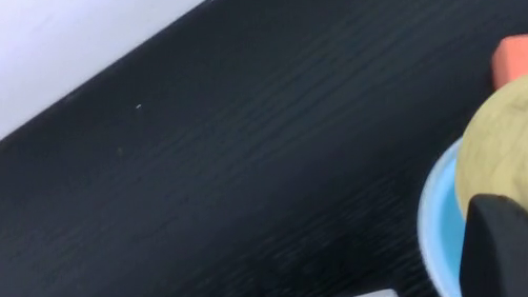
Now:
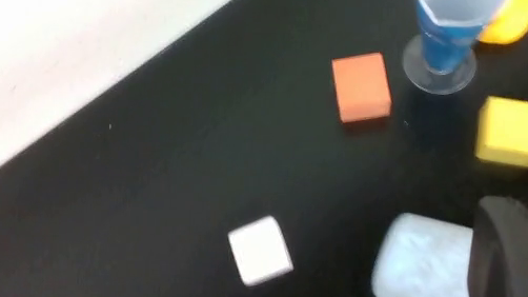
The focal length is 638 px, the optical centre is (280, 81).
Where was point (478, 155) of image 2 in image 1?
out of view
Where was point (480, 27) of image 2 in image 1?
out of view
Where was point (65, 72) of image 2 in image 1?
[85, 10]
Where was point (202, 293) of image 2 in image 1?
out of view
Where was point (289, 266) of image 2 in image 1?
out of view
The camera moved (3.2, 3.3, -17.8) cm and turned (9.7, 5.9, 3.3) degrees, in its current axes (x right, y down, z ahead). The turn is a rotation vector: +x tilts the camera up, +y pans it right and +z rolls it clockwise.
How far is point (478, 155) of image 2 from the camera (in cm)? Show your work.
In image 1: out of view, so can't triangulate
Depth by eye: about 47.1 cm
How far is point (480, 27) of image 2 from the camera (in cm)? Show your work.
In image 1: out of view, so can't triangulate
Depth by eye: about 37.9 cm
